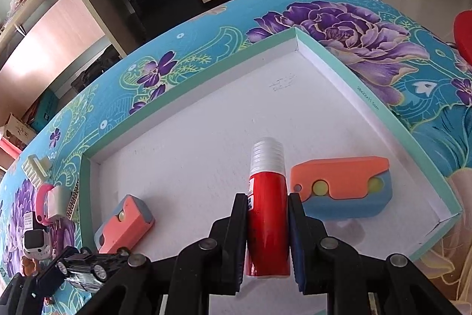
Input: Ignoring left and right, is the tray at pixel (378, 105) up or down from the floral cloth at pixel (359, 32) in the picture?
Output: down
Input: Centring the floral cloth at pixel (359, 32) horizontally in the frame: does it need to travel right or left?
Output: left
Input: To get to the floral cloth at pixel (359, 32), must the red bottle move right or left in the picture?
Output: right
